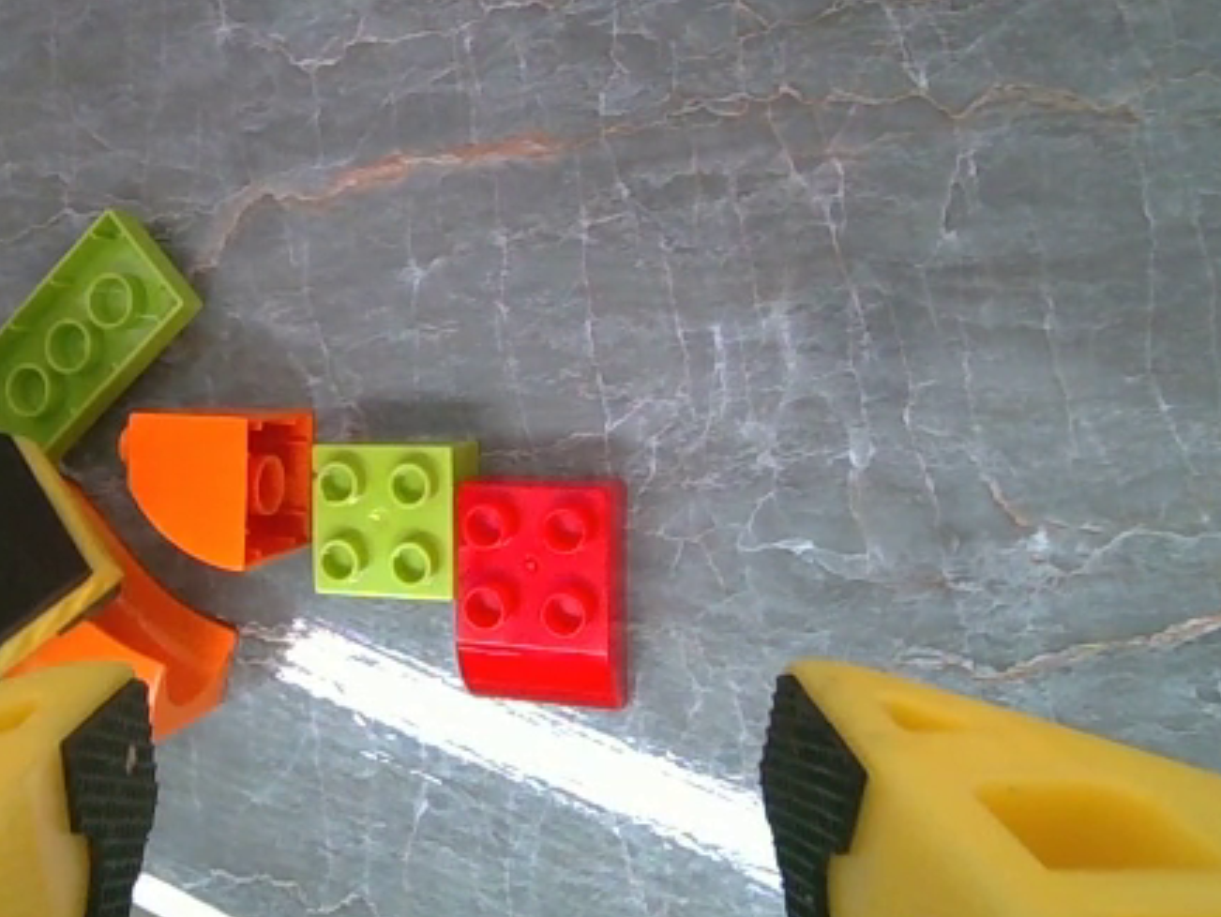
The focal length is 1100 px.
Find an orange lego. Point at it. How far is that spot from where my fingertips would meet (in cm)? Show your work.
Where the fingertips would meet: at (457, 711), depth ≈ 9.3 cm
Orange lego: at (220, 482), depth ≈ 22.7 cm
Forward = object depth - fingertip depth = 22.7 - 9.3 = 13.4 cm
Right of the fingertips ≈ -4.8 cm
Down from the fingertips ≈ 0.3 cm
Straight-line distance = √(forward² + right² + down²) = √(13.4² + (-4.8)² + 0.3²) = 14.2 cm
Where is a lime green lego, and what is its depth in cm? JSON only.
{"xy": [113, 305], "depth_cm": 26.5}
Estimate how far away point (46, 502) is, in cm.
21.8
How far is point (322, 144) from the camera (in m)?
0.258
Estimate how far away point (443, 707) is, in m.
0.242
